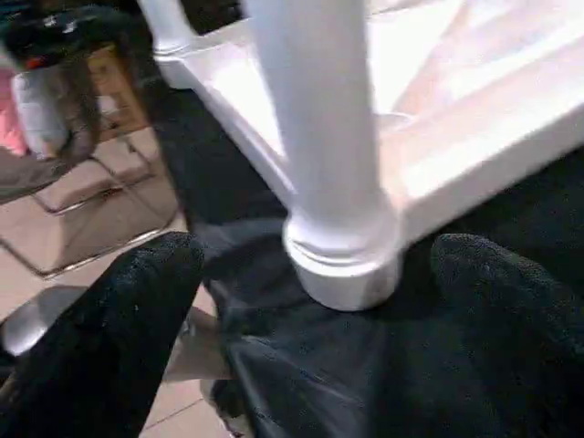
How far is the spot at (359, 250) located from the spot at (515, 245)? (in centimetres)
Approximately 9.3 centimetres.

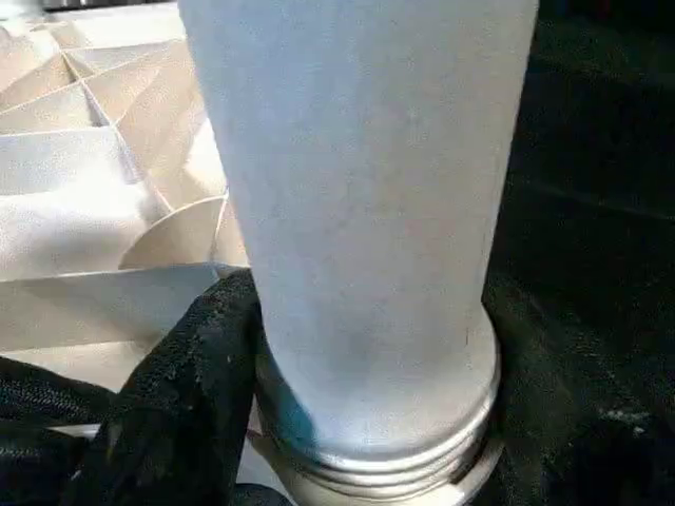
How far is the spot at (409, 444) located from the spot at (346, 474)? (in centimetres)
Approximately 1.3 centimetres.

